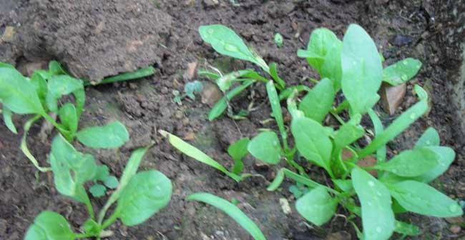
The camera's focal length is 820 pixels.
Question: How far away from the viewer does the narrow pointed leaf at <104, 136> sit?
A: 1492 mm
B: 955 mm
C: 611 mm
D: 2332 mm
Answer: C

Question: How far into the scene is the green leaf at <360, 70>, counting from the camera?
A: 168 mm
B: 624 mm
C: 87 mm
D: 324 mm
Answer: B

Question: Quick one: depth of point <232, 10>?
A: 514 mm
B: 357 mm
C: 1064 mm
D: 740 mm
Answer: D

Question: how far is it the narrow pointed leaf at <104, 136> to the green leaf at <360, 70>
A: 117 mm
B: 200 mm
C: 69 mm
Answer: B

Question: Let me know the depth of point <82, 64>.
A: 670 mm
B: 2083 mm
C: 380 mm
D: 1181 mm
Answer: A

